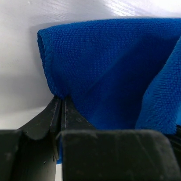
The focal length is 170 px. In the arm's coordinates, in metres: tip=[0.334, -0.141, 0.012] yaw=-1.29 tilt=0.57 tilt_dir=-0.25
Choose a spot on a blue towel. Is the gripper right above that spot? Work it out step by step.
Blue towel: at (112, 73)
Spot straight below the gripper: (62, 98)
Gap right in the image ≈ 0.038 m
Gap up in the image ≈ 0.024 m
Image right, in the arm's axes = (cos(yaw), sin(yaw)) = (cos(-1.29), sin(-1.29)) = (0.277, -0.961)
Image up, in the arm's axes = (-sin(yaw), cos(yaw)) = (0.961, 0.277)
Move = gap right * image right + gap up * image up = 0.038 * (0.277, -0.961) + 0.024 * (0.961, 0.277) = (0.034, -0.030) m
New position = tip + move = (0.334, -0.141) + (0.034, -0.030) = (0.368, -0.171) m
Distance to move = sqrt(0.034^2 + (-0.030)^2) = 0.045 m
Lined up (within 0.02 m)? 0.045 >= 0.02, so no
